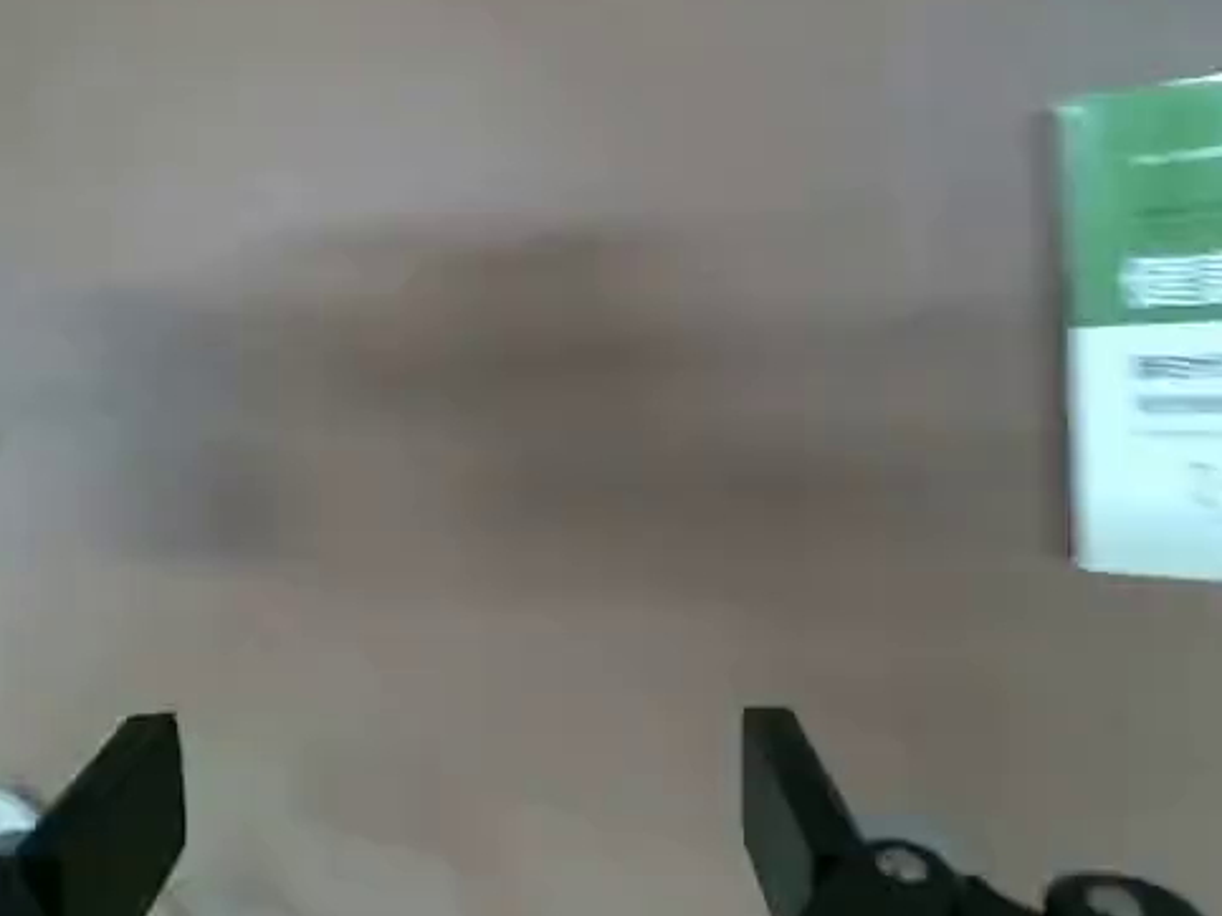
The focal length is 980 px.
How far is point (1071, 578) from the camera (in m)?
0.537
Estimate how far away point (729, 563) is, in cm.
63.8
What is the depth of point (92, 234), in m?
0.894
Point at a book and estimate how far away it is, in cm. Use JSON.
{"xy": [1197, 178], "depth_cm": 44.5}
